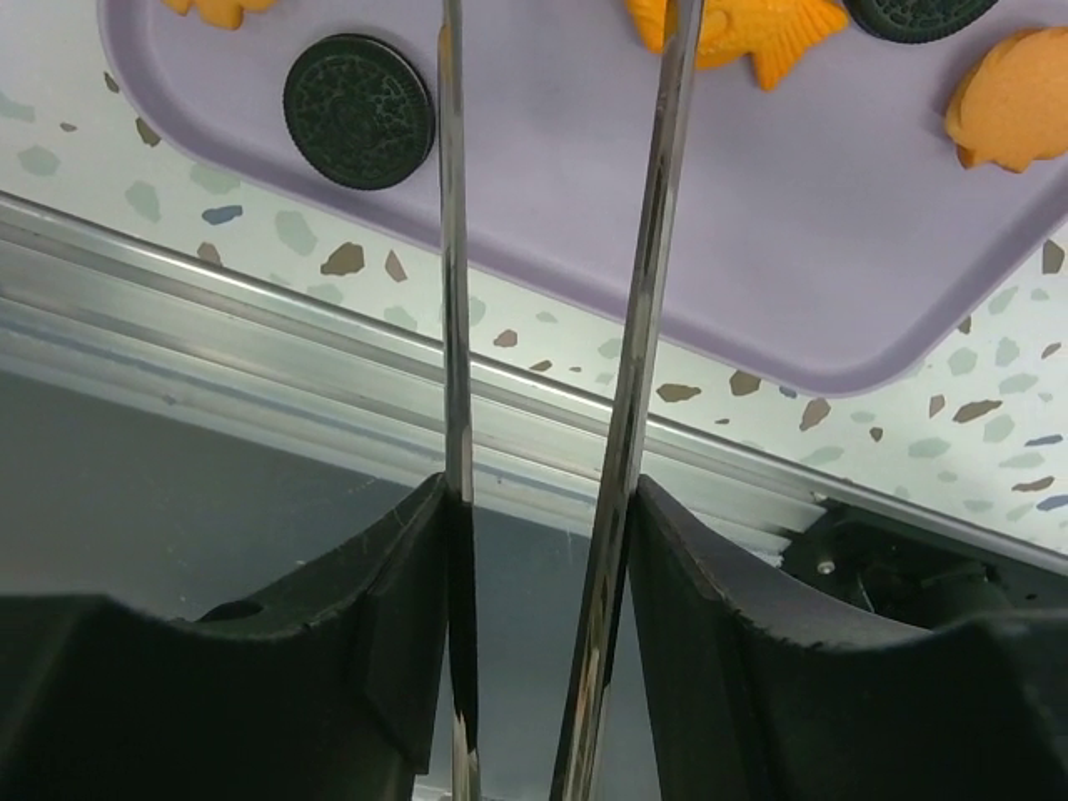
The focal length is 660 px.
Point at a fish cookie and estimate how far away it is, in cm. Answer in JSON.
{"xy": [1007, 117], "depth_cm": 19.7}
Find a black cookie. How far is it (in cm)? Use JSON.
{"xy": [357, 104], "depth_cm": 20.1}
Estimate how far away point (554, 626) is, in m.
0.423
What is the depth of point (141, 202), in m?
0.240
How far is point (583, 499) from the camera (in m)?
0.343
